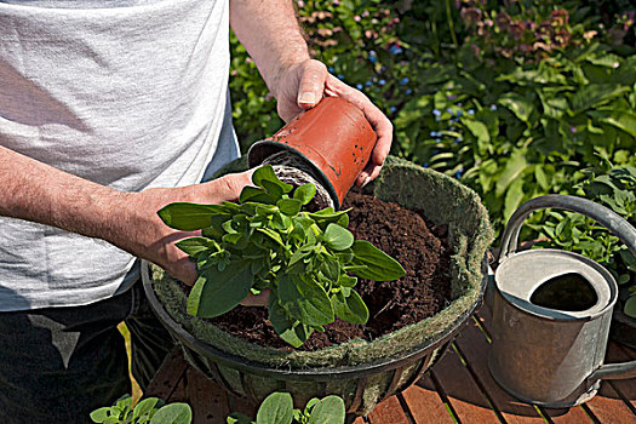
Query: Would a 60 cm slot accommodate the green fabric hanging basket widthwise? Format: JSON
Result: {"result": true}
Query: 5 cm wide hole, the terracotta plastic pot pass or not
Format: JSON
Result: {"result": false}
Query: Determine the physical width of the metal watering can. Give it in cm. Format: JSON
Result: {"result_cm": 12.9}
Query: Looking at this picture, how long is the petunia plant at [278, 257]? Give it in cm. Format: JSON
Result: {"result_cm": 22.6}
